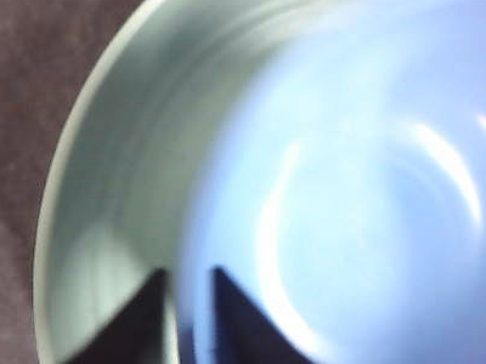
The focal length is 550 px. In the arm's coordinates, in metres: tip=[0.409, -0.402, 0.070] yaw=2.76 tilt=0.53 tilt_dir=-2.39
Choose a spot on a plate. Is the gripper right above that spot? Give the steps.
Plate: at (135, 138)
Going straight down, the gripper lands at: (192, 282)
Error right in the image ≈ -0.010 m
Error up in the image ≈ 0.036 m
Image right, in the arm's axes = (cos(yaw), sin(yaw)) = (cos(2.76), sin(2.76)) = (-0.928, 0.372)
Image up, in the arm's axes = (-sin(yaw), cos(yaw)) = (-0.372, -0.928)
Move = error right · image right + error up · image up = -0.010 · (-0.928, 0.372) + 0.036 · (-0.372, -0.928) = (-0.004, -0.037) m
New position = tip + move = (0.409, -0.402) + (-0.004, -0.037) = (0.405, -0.439) m
Distance to move = √((-0.004)² + (-0.037)²) = 0.037 m
Lined up (within 0.02 m)? 0.037 ≥ 0.02, so no
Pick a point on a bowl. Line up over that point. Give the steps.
Bowl: at (401, 225)
Going straight down, the gripper lands at: (192, 282)
Error right in the image ≈ 0.062 m
Error up in the image ≈ 0.012 m
Image right, in the arm's axes = (cos(yaw), sin(yaw)) = (cos(2.76), sin(2.76)) = (-0.928, 0.372)
Image up, in the arm's axes = (-sin(yaw), cos(yaw)) = (-0.372, -0.928)
Move = error right · image right + error up · image up = 0.062 · (-0.928, 0.372) + 0.012 · (-0.372, -0.928) = (-0.062, 0.012) m
New position = tip + move = (0.409, -0.402) + (-0.062, 0.012) = (0.347, -0.390) m
Distance to move = √((-0.062)² + 0.012²) = 0.063 m
Lined up before moving (within 0.02 m)? 0.063 ≥ 0.02, so no
